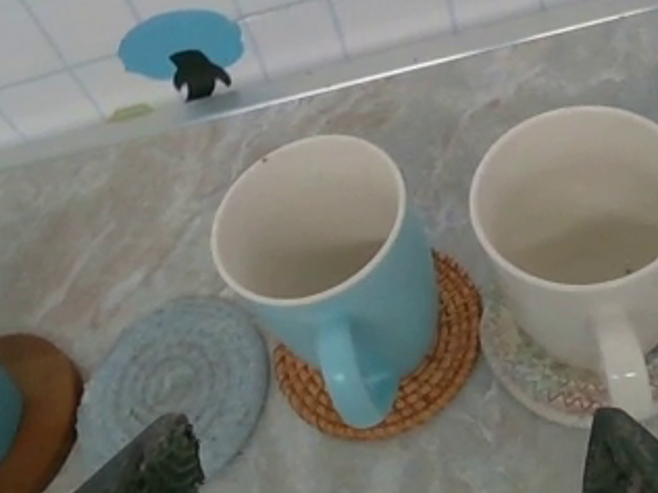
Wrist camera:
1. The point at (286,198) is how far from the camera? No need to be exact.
Approximately 36 centimetres.
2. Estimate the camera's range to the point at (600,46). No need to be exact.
Roughly 47 centimetres.
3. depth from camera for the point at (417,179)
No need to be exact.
Estimated at 46 centimetres.
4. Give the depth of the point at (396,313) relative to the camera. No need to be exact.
Looks like 34 centimetres.
